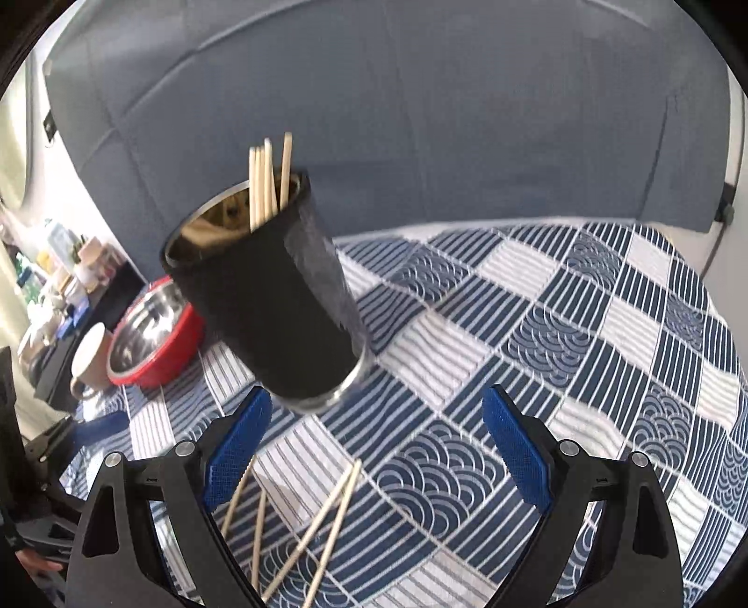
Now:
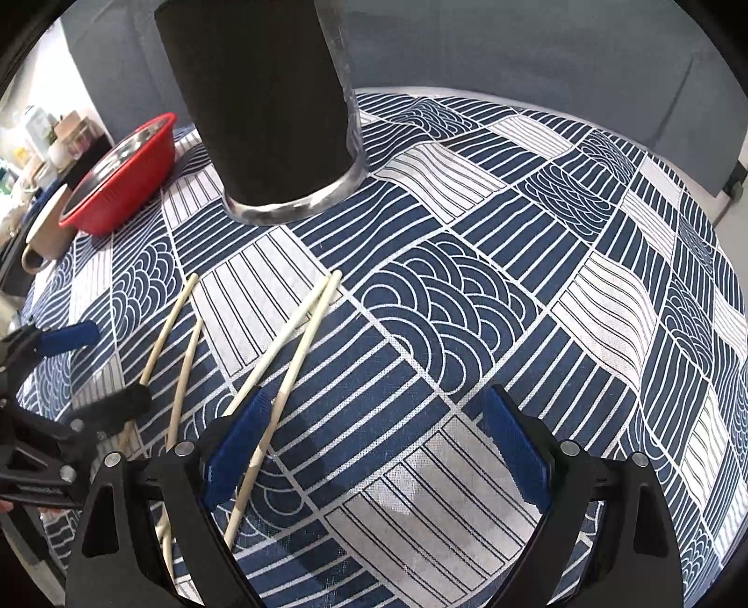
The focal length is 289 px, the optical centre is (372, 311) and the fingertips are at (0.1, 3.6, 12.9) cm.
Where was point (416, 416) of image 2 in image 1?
[415, 552]
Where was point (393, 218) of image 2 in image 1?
[396, 414]
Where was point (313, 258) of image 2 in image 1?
[341, 447]
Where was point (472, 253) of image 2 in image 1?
[457, 434]
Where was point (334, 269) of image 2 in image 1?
[356, 457]
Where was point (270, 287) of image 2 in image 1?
[312, 469]
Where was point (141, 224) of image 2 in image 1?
[189, 387]
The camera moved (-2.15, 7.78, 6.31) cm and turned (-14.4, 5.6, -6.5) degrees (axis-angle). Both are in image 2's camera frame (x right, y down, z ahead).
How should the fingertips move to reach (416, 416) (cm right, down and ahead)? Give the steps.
In image 1: (415, 552)
Lens distortion: too large to triangulate
Depth ≈ 11.6 cm
Right of the camera ≈ 1.8 cm
Down from the camera ≈ 4.5 cm
Offset = (right, down, depth) - fingertips = (1.8, 4.5, 11.6) - (0.1, 3.6, 12.9) = (1.7, 0.9, -1.3) cm
Is that point where the fingertips would close? yes
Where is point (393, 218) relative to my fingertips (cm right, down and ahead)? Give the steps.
In image 1: (396, 414)
Lens distortion: too large to triangulate
Depth ≈ 16.9 cm
Right of the camera ≈ 1.3 cm
Down from the camera ≈ -5.6 cm
Offset = (right, down, depth) - fingertips = (1.3, -5.6, 16.9) - (0.1, 3.6, 12.9) = (1.2, -9.2, 4.0) cm
Is that point where the fingertips would close? no
